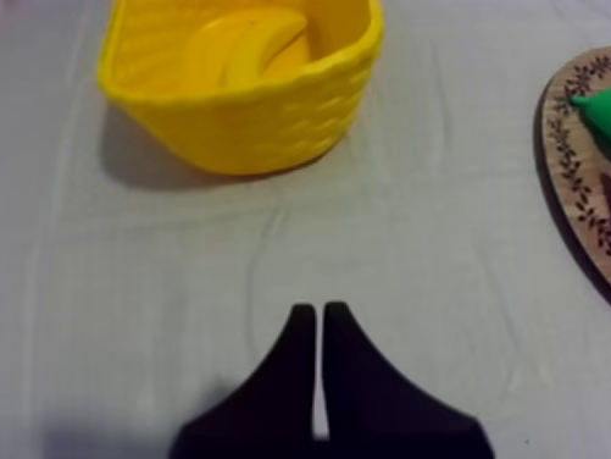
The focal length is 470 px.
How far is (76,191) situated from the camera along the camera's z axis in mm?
374

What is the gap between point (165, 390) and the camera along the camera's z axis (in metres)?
0.293

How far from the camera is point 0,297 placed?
13.14 inches

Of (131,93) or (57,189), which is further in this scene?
(57,189)

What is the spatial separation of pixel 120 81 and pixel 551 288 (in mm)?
338

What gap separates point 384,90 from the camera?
0.398 metres

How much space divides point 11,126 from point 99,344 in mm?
273

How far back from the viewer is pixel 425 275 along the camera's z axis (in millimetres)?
317

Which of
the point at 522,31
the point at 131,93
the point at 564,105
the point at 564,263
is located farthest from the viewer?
the point at 522,31

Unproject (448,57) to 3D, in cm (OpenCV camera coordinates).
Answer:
(13.5, -16.3, 41.4)

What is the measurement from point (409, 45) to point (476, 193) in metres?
0.172

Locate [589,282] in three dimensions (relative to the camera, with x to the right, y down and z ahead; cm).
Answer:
(21.0, 3.9, 30.2)

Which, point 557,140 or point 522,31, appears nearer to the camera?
point 557,140

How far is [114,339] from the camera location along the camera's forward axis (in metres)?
0.312

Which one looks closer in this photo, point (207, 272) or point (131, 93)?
point (131, 93)

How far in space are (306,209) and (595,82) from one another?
31.1 centimetres

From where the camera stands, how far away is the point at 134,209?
36.0 centimetres

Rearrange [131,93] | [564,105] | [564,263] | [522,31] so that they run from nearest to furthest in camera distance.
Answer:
[131,93], [564,263], [564,105], [522,31]

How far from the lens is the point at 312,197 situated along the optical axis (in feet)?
1.157

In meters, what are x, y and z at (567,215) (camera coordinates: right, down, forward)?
(0.199, -0.011, 0.319)

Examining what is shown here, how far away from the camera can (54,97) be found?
0.430 metres

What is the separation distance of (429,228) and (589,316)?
137 mm

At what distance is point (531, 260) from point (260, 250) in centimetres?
19.8
